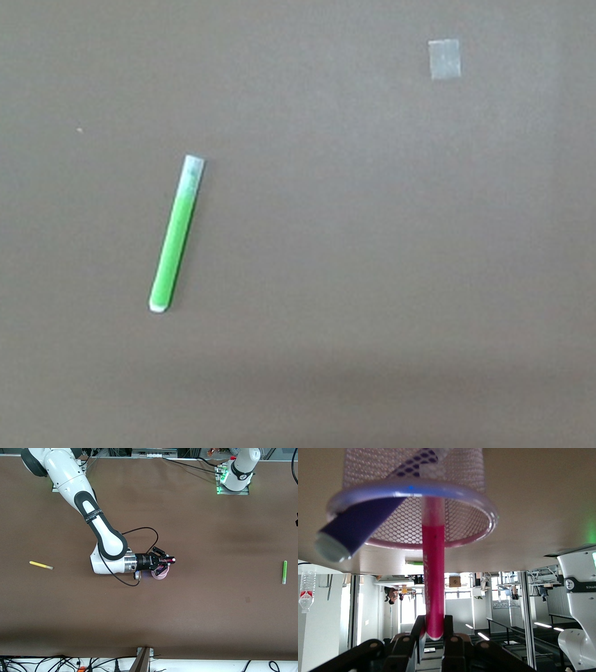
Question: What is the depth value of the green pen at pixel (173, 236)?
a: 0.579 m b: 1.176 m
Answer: a: 0.579 m

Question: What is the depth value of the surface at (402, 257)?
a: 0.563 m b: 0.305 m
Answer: a: 0.563 m

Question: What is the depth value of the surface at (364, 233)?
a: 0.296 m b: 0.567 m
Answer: b: 0.567 m

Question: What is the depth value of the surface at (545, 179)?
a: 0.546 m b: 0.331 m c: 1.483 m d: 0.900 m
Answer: a: 0.546 m

